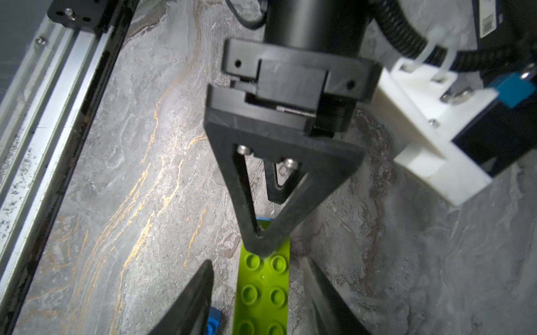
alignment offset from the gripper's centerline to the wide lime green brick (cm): left 0.0, then down 2.8
